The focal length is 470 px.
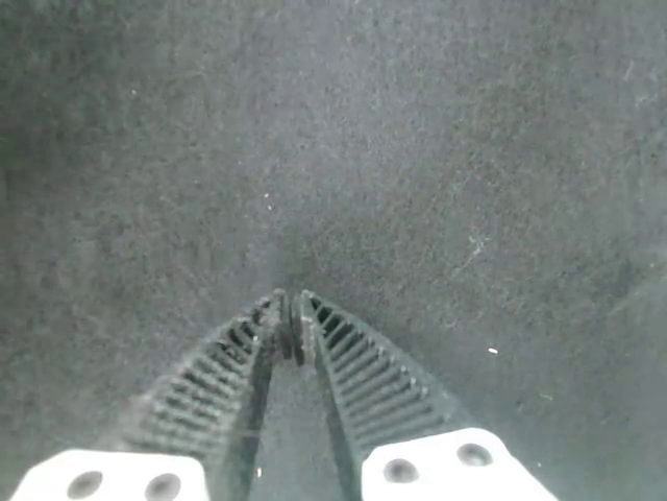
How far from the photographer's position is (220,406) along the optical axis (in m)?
0.088

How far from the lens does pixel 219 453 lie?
7.9cm

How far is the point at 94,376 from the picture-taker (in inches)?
4.93

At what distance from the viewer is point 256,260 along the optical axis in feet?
0.413

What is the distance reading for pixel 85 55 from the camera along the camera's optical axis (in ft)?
0.382

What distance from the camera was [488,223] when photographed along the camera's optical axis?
13.2 cm

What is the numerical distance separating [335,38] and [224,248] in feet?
0.201

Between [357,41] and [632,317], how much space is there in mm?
111

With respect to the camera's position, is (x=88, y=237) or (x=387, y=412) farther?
(x=88, y=237)

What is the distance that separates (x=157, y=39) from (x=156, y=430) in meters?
0.091

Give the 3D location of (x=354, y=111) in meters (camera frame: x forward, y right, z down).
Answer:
(0.124, 0.007, -0.035)

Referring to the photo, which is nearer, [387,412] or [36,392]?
[387,412]

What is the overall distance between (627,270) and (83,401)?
0.155 meters

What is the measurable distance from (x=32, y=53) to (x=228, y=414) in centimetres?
9.8

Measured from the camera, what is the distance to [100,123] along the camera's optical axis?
11.8 centimetres

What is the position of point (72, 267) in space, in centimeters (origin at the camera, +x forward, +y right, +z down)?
(12.2, -6.5, 0.6)

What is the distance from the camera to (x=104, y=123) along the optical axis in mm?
118

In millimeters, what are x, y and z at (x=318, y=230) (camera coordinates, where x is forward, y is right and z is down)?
(127, -2, -3)

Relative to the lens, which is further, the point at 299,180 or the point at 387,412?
the point at 299,180

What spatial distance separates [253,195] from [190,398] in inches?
2.14

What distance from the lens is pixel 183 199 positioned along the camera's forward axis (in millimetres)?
122
